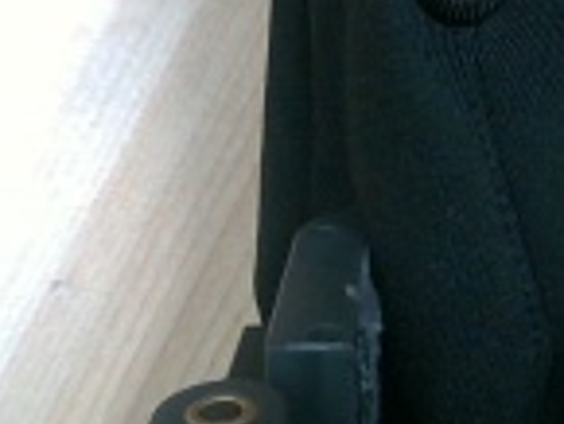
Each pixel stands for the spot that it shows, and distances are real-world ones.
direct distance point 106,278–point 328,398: 83 mm
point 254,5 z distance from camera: 170 mm
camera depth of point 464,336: 88 mm
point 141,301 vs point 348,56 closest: point 348,56
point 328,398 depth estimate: 79 mm
